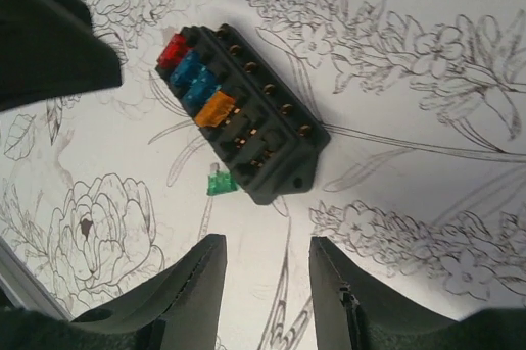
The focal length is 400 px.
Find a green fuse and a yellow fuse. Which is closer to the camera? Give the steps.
Green fuse: pixel (221, 181), depth ≈ 23.2 cm
Yellow fuse: pixel (213, 112), depth ≈ 19.1 cm
Compare the depths: 19.1 < 23.2
Closer to the camera: yellow fuse
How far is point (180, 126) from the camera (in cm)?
25.2
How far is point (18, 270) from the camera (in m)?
0.358
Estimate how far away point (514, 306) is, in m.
0.158
